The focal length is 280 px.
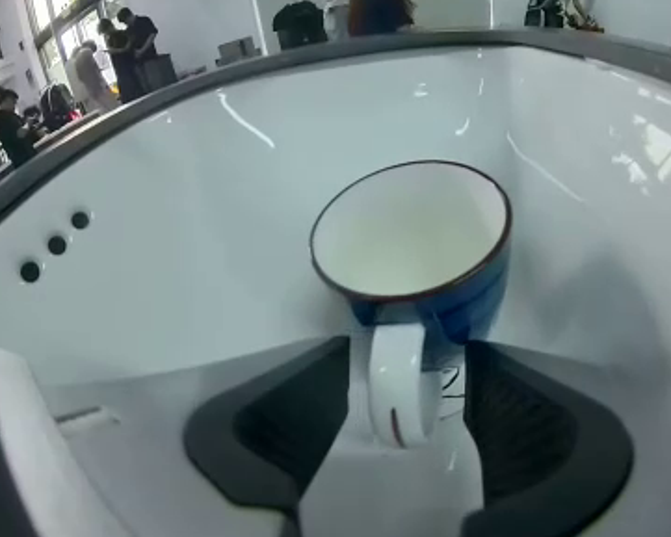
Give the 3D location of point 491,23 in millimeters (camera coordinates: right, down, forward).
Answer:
(2133, -3565, 2654)

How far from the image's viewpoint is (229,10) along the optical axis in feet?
10.67

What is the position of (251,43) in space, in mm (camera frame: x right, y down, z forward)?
(-1513, -3365, 3565)

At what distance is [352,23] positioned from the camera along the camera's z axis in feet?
3.96

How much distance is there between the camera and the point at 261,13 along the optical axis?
3.28 m

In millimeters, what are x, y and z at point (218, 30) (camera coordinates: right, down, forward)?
(-2123, -3596, 3502)

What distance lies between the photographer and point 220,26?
3454 millimetres

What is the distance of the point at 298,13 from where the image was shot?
2.24m

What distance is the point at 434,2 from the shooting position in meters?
2.69

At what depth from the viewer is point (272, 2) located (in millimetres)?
3136

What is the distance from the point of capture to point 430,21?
290.1cm

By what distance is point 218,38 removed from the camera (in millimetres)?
3584
